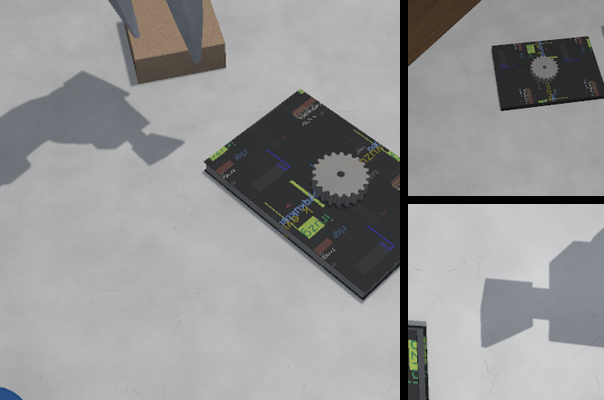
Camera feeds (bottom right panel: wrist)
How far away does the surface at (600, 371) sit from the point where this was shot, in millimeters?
About 238 mm.
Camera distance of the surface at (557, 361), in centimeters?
About 24.4 cm.
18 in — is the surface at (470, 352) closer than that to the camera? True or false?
True.
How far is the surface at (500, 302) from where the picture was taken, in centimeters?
About 24.9 cm.
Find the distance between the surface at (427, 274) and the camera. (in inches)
About 10.2 in.
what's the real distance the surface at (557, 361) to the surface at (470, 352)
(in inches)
About 2.4 in.
